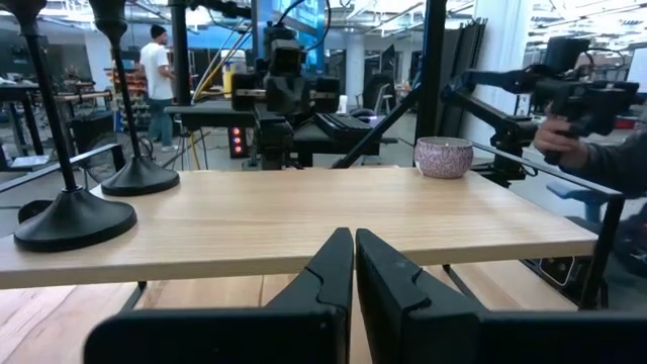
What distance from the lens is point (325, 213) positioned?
331mm

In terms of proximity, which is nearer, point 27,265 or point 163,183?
point 27,265

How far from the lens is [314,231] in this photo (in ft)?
0.964

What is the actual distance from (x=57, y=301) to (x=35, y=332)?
0.159ft

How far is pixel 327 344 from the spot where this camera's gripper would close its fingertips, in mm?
74

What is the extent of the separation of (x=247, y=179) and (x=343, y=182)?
12.6cm

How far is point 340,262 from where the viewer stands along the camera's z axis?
3.11 inches

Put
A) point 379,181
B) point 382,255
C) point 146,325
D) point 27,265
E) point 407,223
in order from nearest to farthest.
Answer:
point 146,325 < point 382,255 < point 27,265 < point 407,223 < point 379,181

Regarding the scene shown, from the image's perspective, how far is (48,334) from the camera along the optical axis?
1.156ft

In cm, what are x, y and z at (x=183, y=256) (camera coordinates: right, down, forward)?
(-10.7, 5.4, 24.4)

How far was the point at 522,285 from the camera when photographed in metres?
0.458

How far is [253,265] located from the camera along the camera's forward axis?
0.242 meters

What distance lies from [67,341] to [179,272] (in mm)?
228

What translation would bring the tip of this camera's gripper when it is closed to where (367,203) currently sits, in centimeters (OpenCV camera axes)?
(3.5, 0.2, 24.9)

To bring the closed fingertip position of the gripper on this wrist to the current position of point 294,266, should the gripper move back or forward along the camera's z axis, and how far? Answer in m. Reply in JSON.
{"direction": "forward", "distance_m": 0.137}

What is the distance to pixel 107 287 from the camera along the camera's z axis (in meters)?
0.428

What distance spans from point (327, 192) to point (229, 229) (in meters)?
0.137

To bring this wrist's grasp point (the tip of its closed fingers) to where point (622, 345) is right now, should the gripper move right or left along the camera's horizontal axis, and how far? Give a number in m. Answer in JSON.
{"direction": "right", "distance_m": 0.024}

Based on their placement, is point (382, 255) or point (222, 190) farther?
point (222, 190)

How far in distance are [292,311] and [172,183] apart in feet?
1.286

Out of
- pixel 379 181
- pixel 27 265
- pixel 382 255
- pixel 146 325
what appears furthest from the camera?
pixel 379 181

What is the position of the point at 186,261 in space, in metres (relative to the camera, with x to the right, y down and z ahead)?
(-0.102, 0.056, 0.237)

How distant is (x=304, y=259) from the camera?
0.249 meters

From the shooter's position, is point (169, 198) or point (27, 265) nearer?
point (27, 265)

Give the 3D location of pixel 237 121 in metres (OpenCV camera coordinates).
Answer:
(-0.284, -0.199, 1.039)

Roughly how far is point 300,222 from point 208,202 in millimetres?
108

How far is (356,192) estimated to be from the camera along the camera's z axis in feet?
1.292
